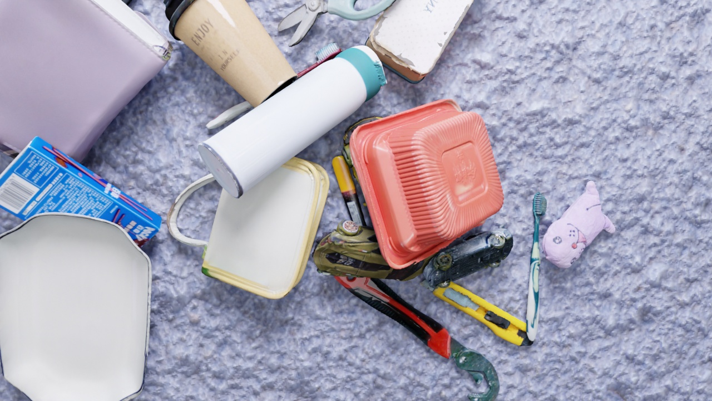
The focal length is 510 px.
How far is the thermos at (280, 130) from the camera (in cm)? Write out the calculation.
Opposite edges: (212, 175), (381, 62)
True span across the view: about 22.2 cm
Apparent span = sqrt((381 - 212)^2 + (175 - 62)^2) = 203 px
Depth = focal length * true span / apparent span = 510 * 22.2 / 203 = 55.8 cm
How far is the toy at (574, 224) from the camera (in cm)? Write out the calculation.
Opposite edges: (599, 195), (545, 257)
True span across the view: about 10.4 cm
Apparent span = sqrt((599 - 545)^2 + (257 - 195)^2) = 82 px
Depth = focal length * true span / apparent span = 510 * 10.4 / 82 = 64.7 cm
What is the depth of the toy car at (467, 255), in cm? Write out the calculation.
Opposite edges: (422, 274), (513, 240)
True span across the view: about 11.9 cm
Apparent span = sqrt((513 - 422)^2 + (274 - 240)^2) = 97 px
Depth = focal length * true span / apparent span = 510 * 11.9 / 97 = 62.6 cm
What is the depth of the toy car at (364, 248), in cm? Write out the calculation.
Opposite edges: (321, 238), (415, 277)
True span across the view: about 12.1 cm
Apparent span = sqrt((415 - 321)^2 + (277 - 238)^2) = 102 px
Depth = focal length * true span / apparent span = 510 * 12.1 / 102 = 60.5 cm
